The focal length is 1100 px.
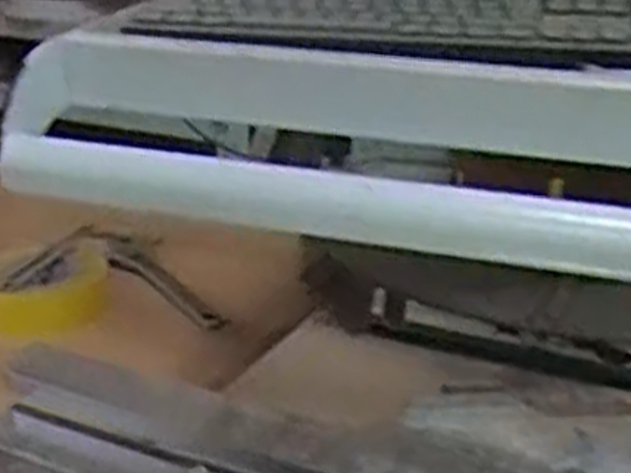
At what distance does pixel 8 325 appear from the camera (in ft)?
3.78

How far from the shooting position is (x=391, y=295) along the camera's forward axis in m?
1.26

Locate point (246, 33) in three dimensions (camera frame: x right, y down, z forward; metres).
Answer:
(-0.046, -0.135, 0.725)

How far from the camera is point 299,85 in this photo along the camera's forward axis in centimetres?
75.8

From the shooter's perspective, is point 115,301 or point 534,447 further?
point 115,301

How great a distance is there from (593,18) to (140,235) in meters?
0.70

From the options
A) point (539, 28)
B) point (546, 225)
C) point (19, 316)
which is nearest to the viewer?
point (546, 225)

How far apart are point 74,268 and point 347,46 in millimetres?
535

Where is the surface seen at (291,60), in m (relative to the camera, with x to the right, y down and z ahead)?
(-0.016, -0.117, 0.727)

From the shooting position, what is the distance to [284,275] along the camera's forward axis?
1407 millimetres

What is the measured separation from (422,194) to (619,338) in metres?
0.38

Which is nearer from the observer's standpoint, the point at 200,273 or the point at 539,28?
the point at 539,28

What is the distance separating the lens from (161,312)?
3.971 ft

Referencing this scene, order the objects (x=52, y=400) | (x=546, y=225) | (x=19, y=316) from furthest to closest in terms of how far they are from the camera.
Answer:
1. (x=19, y=316)
2. (x=52, y=400)
3. (x=546, y=225)

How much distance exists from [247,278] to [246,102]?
2.147 ft

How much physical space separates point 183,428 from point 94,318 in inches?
9.99

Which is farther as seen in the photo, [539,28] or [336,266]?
[336,266]

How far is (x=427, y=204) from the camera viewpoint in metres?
0.62

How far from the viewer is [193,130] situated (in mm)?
775

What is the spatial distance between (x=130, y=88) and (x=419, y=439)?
0.994 feet

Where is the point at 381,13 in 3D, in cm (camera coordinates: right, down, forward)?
(4.5, -15.1, 74.0)

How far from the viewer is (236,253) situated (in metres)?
1.36

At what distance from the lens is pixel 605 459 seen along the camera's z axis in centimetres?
69.3
